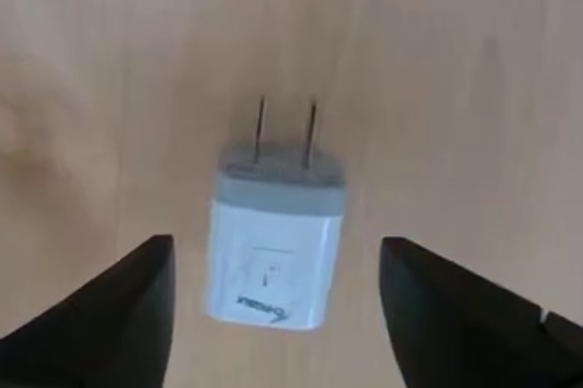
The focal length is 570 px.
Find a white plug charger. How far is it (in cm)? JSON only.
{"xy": [279, 202], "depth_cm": 13.3}
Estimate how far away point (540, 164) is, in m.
0.155
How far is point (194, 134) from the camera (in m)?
0.160
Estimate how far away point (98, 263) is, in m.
0.173
